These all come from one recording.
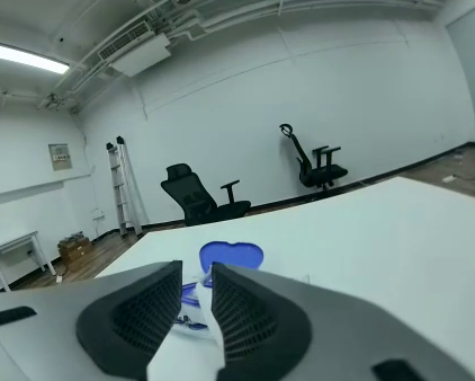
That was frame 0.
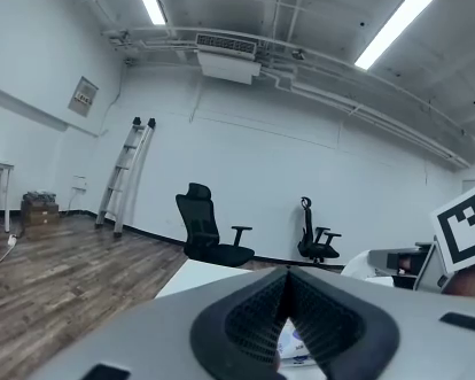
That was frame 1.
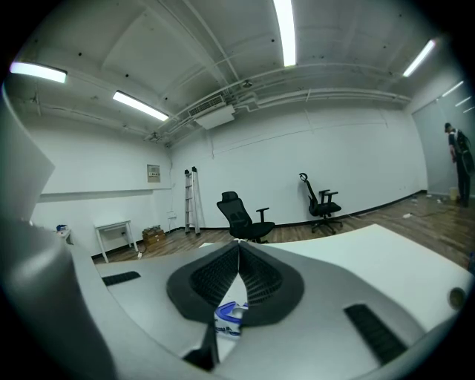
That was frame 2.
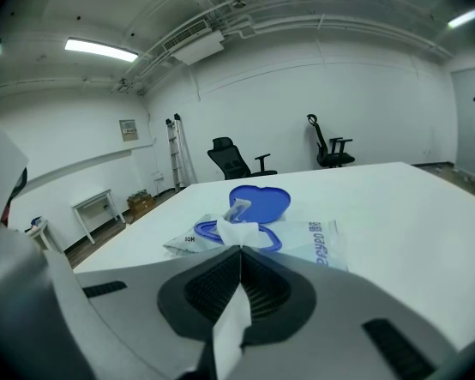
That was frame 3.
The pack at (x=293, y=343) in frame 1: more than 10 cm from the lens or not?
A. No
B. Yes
B

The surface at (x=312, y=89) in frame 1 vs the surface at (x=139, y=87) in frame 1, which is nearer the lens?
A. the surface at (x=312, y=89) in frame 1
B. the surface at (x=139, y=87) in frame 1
A

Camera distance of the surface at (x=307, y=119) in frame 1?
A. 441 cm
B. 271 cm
B

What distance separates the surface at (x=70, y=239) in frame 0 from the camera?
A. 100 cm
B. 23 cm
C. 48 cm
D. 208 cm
D

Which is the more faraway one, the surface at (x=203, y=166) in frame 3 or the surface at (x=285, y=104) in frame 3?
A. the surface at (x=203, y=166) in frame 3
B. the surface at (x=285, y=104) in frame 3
A

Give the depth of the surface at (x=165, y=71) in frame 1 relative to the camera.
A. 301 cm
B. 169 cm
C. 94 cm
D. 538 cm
A

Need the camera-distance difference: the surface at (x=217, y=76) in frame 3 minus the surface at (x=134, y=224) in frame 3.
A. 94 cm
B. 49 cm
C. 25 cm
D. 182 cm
D

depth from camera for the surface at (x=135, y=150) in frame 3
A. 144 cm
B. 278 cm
B

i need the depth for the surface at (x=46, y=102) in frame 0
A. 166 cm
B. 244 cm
A

